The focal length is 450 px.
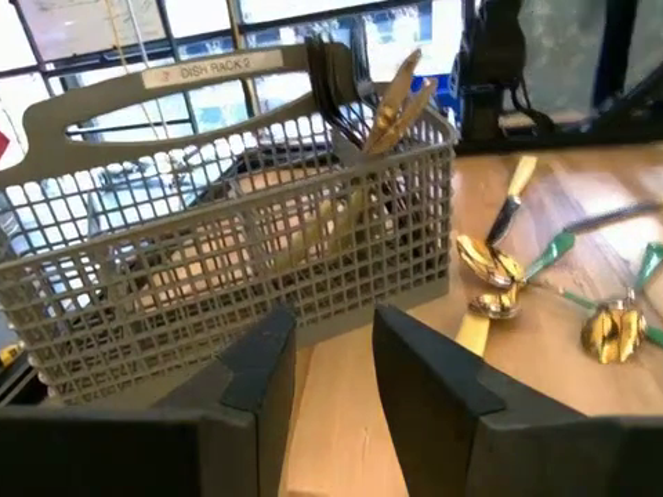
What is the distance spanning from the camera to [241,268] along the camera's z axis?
0.301m

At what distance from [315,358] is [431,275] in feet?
0.387

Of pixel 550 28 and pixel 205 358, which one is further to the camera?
pixel 550 28

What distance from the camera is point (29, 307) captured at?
0.249m

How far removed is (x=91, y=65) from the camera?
313.6 cm

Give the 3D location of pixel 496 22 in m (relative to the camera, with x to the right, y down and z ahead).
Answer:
(0.196, -0.270, 0.552)

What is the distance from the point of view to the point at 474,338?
1.039ft

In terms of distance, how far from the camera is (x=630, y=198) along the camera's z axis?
495mm

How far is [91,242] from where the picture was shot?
0.805ft

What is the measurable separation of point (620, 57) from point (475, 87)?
1103 mm

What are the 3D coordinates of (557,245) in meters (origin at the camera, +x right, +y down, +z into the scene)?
(0.205, -0.003, 0.426)

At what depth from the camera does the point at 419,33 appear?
2832 mm

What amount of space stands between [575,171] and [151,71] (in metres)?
0.501

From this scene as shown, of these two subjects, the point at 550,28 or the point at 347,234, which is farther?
the point at 550,28

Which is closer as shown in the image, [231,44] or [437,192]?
[437,192]

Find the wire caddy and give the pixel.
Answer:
(220,262)

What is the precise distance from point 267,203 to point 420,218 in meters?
0.125

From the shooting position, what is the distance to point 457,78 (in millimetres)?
605
